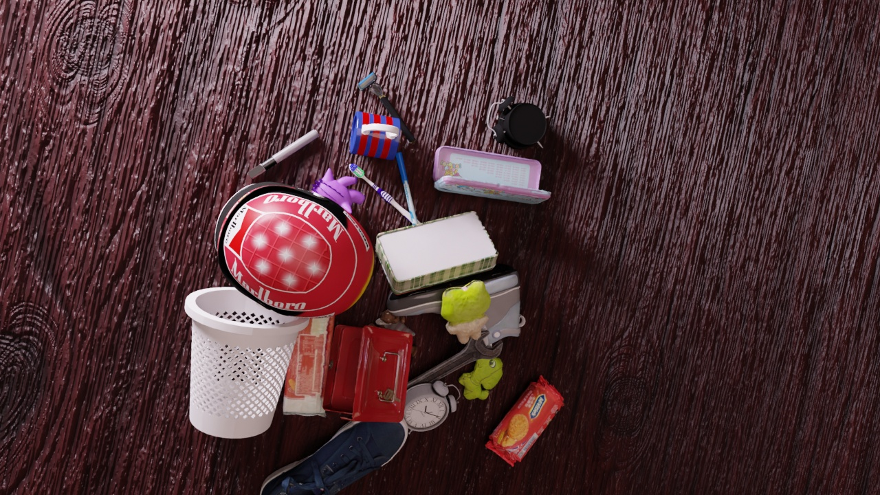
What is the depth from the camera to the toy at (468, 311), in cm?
111.7
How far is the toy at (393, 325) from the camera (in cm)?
117.1
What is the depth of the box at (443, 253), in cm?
114.4
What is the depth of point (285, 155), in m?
1.100
